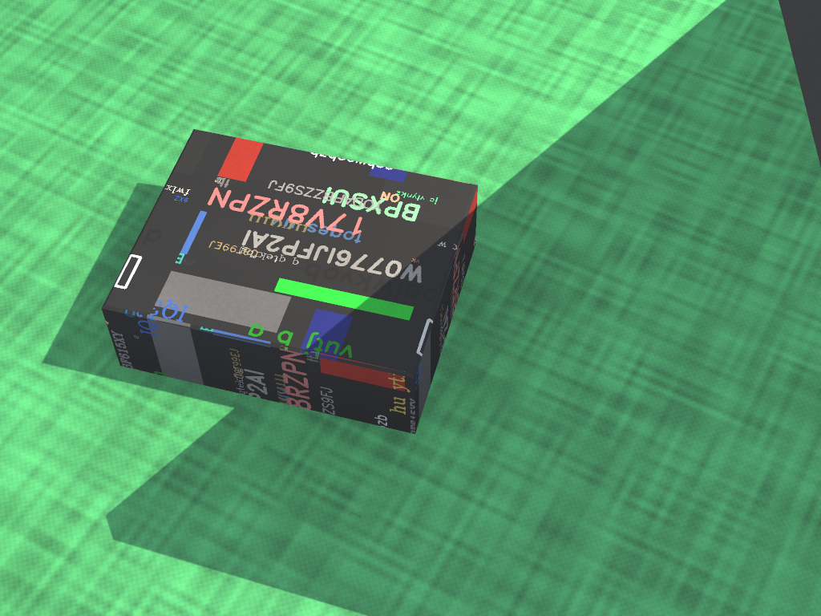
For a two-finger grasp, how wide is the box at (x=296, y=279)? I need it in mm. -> ~87 mm
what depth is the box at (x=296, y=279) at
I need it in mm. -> ~344 mm
